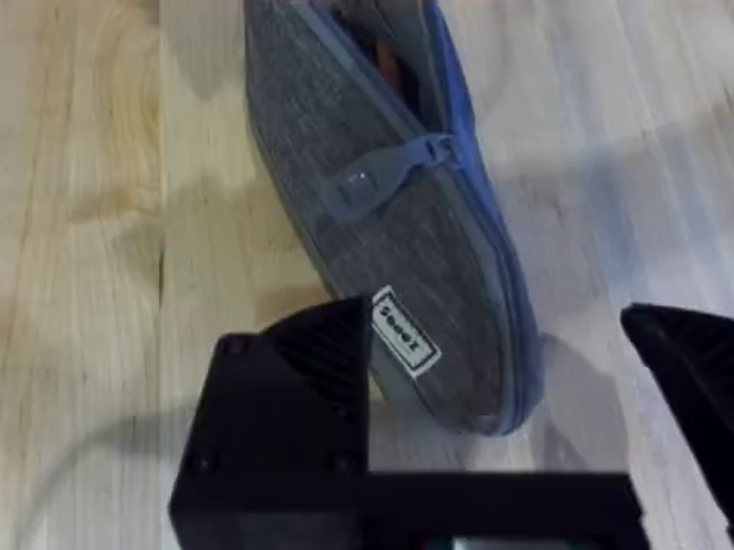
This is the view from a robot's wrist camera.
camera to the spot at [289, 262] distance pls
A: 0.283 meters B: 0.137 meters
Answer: A
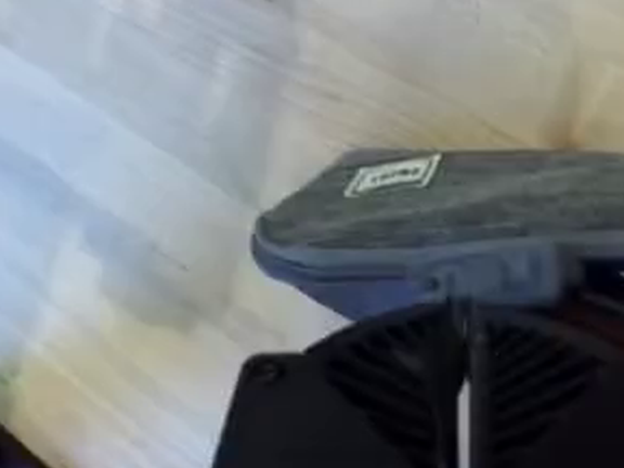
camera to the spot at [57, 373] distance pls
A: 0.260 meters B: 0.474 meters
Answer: B
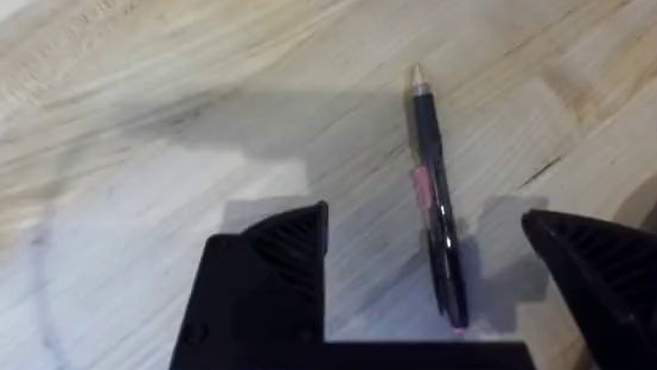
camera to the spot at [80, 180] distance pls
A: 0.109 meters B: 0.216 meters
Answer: B
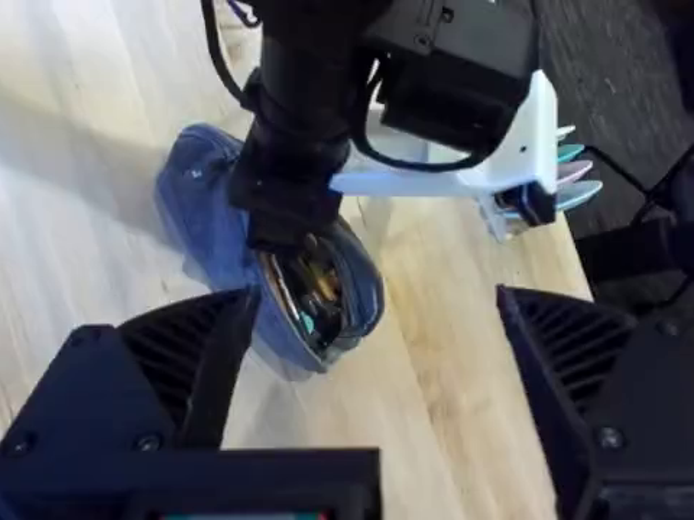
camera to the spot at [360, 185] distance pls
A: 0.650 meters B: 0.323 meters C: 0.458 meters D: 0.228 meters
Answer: B
